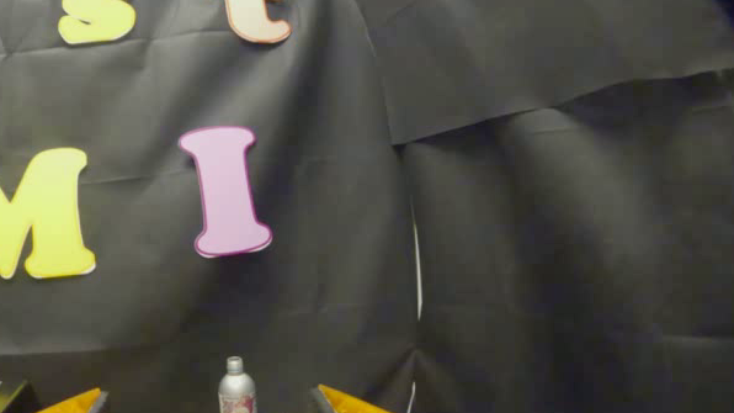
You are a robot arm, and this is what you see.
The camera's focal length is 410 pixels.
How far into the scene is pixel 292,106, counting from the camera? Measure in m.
approximately 0.895 m
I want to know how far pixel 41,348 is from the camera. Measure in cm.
approximately 52.9 cm
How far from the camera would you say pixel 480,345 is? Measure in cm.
approximately 80.2 cm
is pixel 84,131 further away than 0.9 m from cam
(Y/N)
N
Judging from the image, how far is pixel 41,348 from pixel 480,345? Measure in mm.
approximately 925 mm
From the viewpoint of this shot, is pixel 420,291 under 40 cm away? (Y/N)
N
